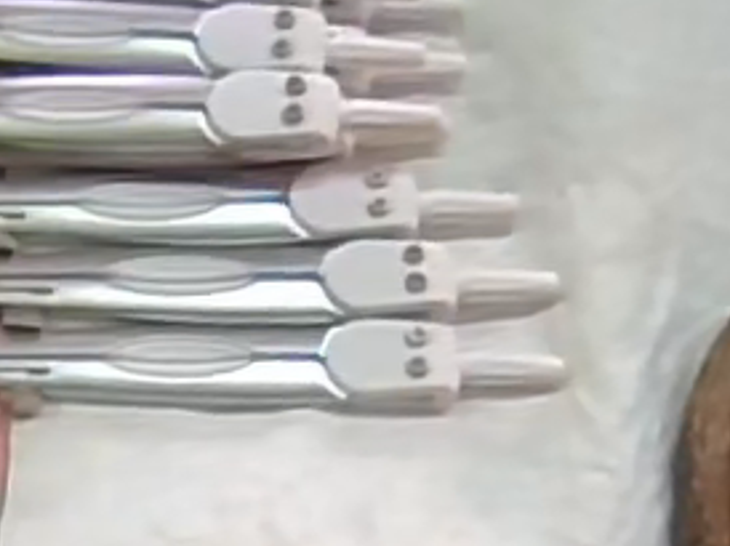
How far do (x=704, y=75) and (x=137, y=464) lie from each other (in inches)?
5.24

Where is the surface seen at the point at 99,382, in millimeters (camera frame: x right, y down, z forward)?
(-48, 20, 268)

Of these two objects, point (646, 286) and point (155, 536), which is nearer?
point (155, 536)

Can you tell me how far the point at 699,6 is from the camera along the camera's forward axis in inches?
11.98

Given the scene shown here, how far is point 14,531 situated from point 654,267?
126 mm

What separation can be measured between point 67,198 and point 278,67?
0.155 ft

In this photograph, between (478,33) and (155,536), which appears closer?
(155,536)

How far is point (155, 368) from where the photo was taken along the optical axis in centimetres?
27.1

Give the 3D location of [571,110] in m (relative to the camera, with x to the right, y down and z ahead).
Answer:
(0.039, -0.031, 0.290)

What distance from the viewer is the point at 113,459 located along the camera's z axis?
0.26 metres

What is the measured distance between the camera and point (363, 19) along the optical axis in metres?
0.30

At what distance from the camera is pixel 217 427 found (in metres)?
0.27

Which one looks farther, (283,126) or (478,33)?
(478,33)

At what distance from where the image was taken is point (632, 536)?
10.40 inches

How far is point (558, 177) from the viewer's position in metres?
0.29

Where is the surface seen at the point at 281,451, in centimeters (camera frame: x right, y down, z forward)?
(-1.5, 3.1, 26.5)

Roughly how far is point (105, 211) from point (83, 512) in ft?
0.20

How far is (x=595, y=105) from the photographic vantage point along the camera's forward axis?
0.29m

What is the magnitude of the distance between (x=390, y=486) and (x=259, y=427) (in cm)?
2.6

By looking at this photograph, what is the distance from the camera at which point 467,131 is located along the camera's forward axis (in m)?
0.30

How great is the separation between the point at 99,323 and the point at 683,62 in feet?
0.41
